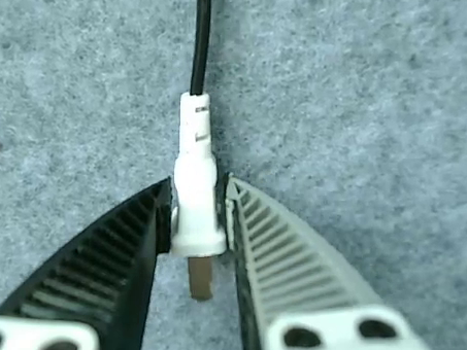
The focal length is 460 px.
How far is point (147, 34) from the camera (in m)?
0.121
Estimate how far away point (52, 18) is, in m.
0.123
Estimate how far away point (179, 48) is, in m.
0.121
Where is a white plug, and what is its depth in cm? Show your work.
Pixel: (199, 237)
Edge pixels: (198, 96), (198, 256)
Size in the image = 256 − 96 = 160 px
True size ≈ 4.1 cm
Depth = focal length × true size / size in the image = 460 × 4.1 / 160 = 11.8 cm
